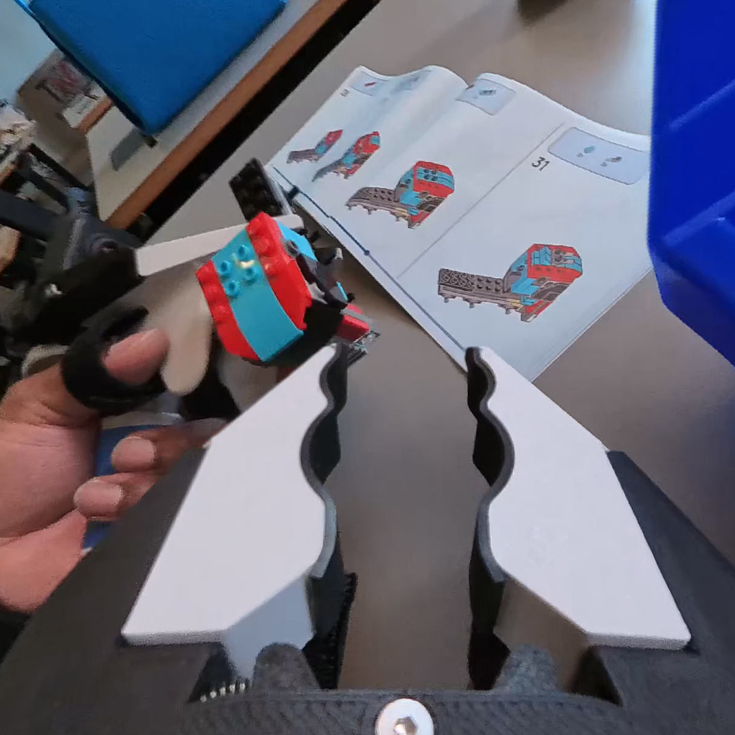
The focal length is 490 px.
Report the depth value at the point at (534, 211). -> 23.1 centimeters.
Need to know how much deeper the open instruction booklet located at (461, 215) is than the point at (481, 614). -> 17.7 centimeters.
please estimate depth for the blue fabric box located at (158, 0) -> 98.6 centimeters.
